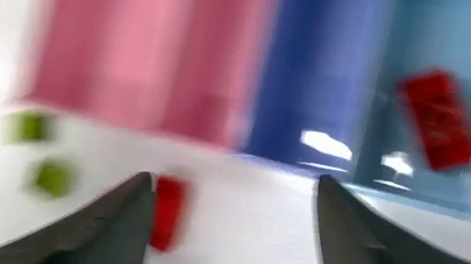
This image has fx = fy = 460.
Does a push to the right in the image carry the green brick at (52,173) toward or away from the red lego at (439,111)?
toward

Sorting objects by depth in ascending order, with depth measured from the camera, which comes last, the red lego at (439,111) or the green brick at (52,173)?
the green brick

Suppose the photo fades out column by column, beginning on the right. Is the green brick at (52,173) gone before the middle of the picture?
no

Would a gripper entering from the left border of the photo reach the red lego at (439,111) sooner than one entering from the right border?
no

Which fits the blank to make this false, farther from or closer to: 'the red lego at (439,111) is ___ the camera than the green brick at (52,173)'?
farther from

